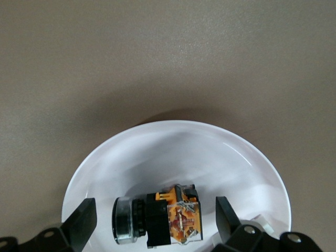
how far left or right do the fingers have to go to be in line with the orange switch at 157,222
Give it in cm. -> Best guess: 0.2 centimetres to the right.
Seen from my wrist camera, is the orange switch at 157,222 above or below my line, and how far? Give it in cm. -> Moving 1.0 centimetres down aligns it.
